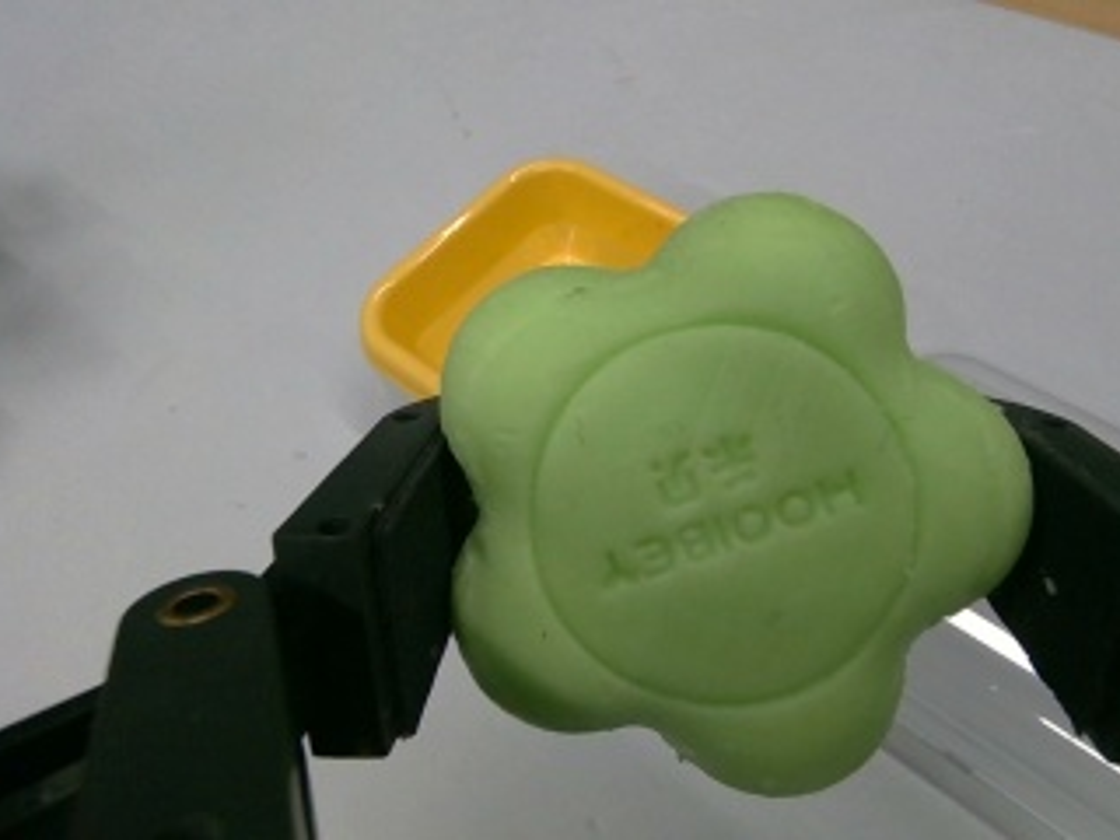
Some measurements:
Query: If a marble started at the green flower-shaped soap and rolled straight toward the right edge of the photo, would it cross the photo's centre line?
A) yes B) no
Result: B
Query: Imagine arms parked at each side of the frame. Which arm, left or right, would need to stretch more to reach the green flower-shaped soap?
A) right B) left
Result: B
